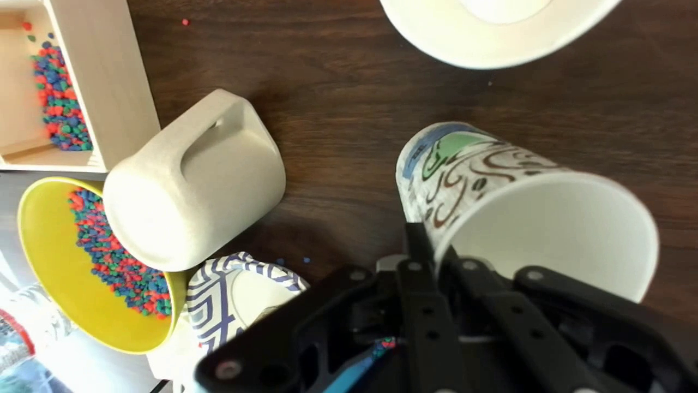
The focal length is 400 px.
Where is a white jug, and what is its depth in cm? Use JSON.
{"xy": [199, 184], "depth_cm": 24.4}
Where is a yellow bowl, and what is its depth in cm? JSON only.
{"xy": [132, 332], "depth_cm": 38.8}
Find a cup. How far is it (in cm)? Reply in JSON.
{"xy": [464, 182], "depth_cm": 15.3}
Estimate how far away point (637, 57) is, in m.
0.210
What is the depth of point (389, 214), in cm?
30.2
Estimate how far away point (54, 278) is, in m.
0.394
